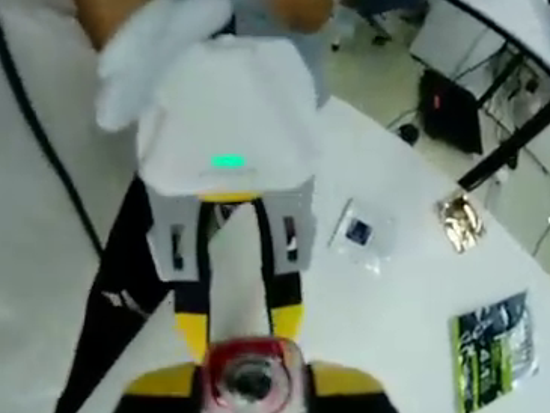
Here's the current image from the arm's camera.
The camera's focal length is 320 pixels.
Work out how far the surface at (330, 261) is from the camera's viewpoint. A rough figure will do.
Roughly 29 centimeters.
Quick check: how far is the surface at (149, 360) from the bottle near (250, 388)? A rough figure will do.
Roughly 19 centimeters.
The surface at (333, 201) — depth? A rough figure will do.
Roughly 31 centimeters.
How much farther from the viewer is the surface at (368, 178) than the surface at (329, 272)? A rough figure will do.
Roughly 4 centimeters.
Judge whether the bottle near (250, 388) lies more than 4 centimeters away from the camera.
Yes.
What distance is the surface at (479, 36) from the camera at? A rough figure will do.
Roughly 120 centimeters.
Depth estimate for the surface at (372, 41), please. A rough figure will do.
Roughly 157 centimeters.
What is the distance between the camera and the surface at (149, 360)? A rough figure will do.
Roughly 23 centimeters.
